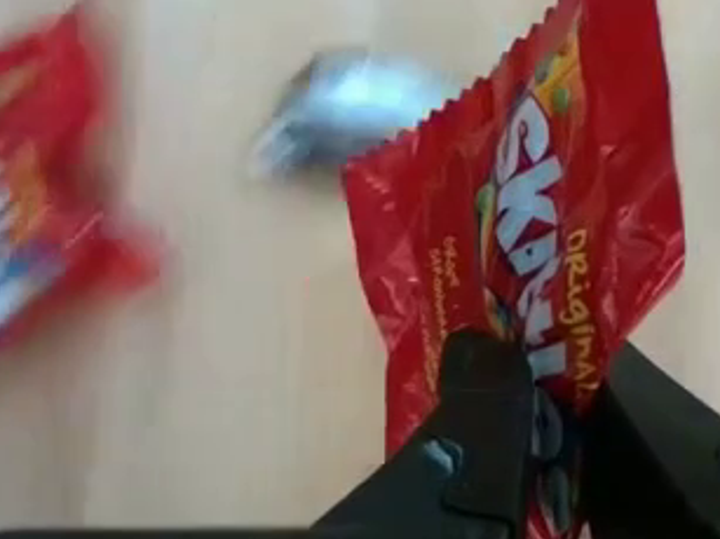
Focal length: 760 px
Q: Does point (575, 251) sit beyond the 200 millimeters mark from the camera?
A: Nope
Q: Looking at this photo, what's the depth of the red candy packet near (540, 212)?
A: 93 millimeters
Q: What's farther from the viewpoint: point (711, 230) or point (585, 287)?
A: Point (711, 230)
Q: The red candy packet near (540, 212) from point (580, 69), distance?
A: 18 millimeters
